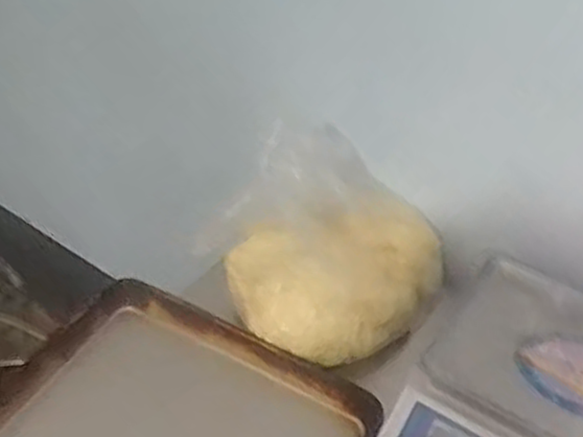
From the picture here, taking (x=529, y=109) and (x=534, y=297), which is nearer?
(x=529, y=109)

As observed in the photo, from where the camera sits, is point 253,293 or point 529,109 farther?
point 253,293

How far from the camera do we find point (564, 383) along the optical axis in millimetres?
904

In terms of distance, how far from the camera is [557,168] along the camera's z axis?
0.927 metres

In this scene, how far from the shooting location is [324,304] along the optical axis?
962 mm

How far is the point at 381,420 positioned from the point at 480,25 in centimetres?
45.7

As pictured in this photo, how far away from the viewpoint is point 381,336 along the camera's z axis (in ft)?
3.365

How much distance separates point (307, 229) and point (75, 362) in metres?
0.336

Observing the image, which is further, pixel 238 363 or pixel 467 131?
pixel 238 363

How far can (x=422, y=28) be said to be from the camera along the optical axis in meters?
0.798

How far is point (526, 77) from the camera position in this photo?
2.803 ft

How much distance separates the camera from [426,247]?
1.008 metres

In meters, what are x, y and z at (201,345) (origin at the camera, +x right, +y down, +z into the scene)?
(-0.113, 0.158, 1.020)

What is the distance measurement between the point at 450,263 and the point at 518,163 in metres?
0.163

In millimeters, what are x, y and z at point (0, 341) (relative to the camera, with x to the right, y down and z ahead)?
(-703, 297, 1984)

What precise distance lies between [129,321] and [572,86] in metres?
0.602

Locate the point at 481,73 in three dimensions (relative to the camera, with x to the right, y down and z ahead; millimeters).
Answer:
(198, -151, 850)

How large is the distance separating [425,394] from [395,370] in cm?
11.3

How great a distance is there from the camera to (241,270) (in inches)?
40.35

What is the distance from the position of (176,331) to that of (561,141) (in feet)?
1.699

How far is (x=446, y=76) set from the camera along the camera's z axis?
2.799 feet
